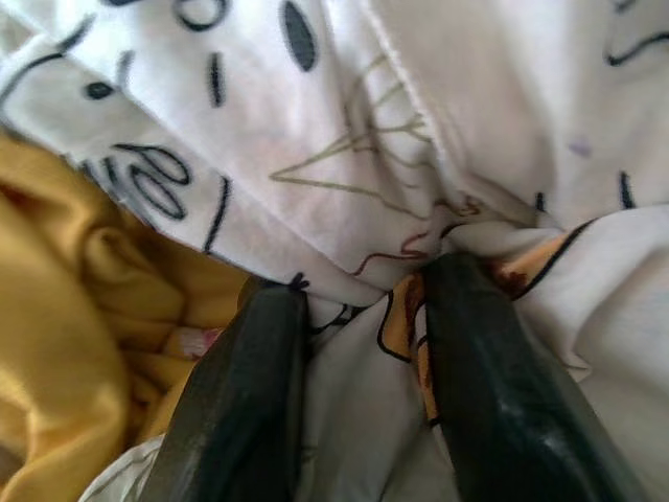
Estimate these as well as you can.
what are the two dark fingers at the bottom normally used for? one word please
gripping
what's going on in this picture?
two dark gripper fingers are pinching a white cloth with dark doodle-like markings, next to a bunched-up yellow cloth.
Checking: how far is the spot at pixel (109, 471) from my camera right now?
It's about 79mm away.
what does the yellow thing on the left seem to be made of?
it looks like it's made of fabric.
